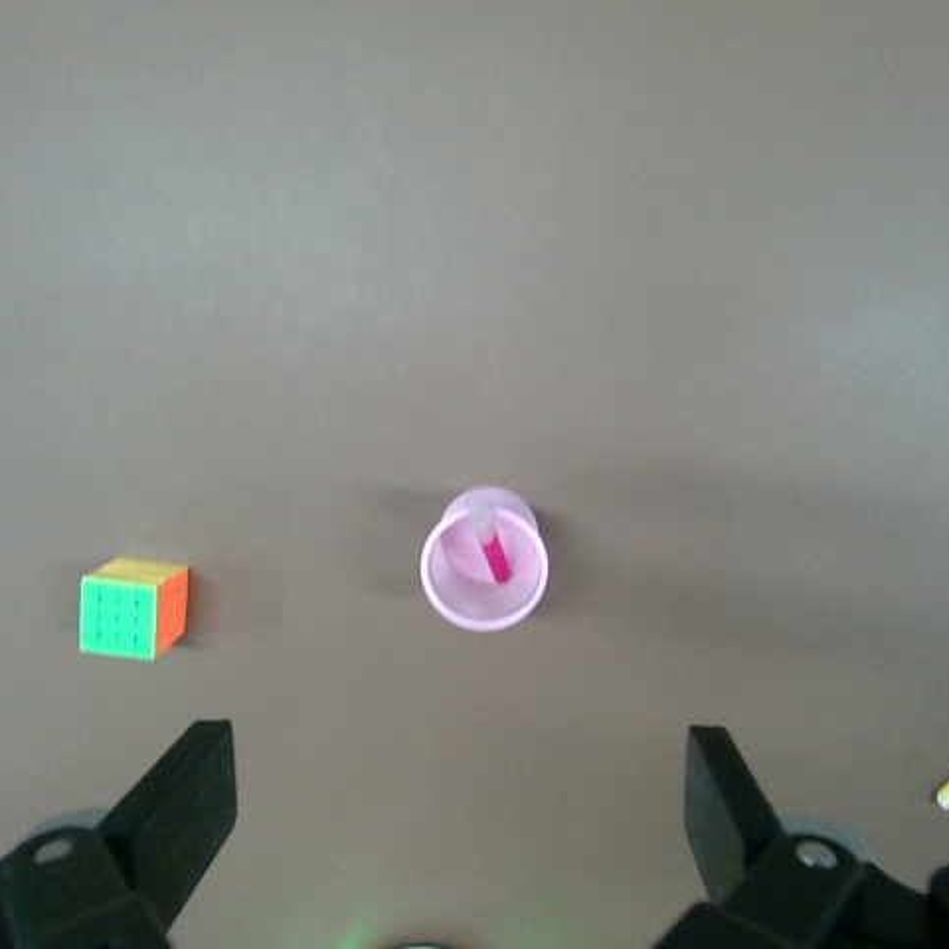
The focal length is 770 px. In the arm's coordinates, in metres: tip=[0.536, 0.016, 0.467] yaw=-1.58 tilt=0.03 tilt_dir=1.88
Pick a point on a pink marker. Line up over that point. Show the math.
Pink marker: at (475, 509)
Spot straight below the gripper: (513, 513)
Gap right in the image ≈ -0.027 m
Gap up in the image ≈ 0.006 m
Image right, in the arm's axes = (cos(yaw), sin(yaw)) = (cos(-1.58), sin(-1.58)) = (-0.009, -1.000)
Image up, in the arm's axes = (-sin(yaw), cos(yaw)) = (1.000, -0.009)
Move = gap right × image right + gap up × image up = -0.027 × (-0.009, -1.000) + 0.006 × (1.000, -0.009) = (0.006, 0.027) m
Target = tip + move = (0.536, 0.016) + (0.006, 0.027) = (0.542, 0.043) m
Length of the move = √(0.006² + 0.027²) = 0.028 m
Lined up before the move (within 0.02 m)? 0.028 ≥ 0.02, so no
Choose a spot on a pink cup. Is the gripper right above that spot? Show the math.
Pink cup: at (457, 582)
Spot straight below the gripper: (513, 513)
Gap right in the image ≈ -0.046 m
Gap up in the image ≈ -0.059 m
Image right, in the arm's axes = (cos(yaw), sin(yaw)) = (cos(-1.58), sin(-1.58)) = (-0.009, -1.000)
Image up, in the arm's axes = (-sin(yaw), cos(yaw)) = (1.000, -0.009)
Move = gap right × image right + gap up × image up = -0.046 × (-0.009, -1.000) + (-0.059) × (1.000, -0.009) = (-0.059, 0.047) m
Target = tip + move = (0.536, 0.016) + (-0.059, 0.047) = (0.477, 0.063) m
Length of the move = √((-0.059)² + 0.047²) = 0.075 m
Lined up (within 0.02 m)? 0.075 ≥ 0.02, so no
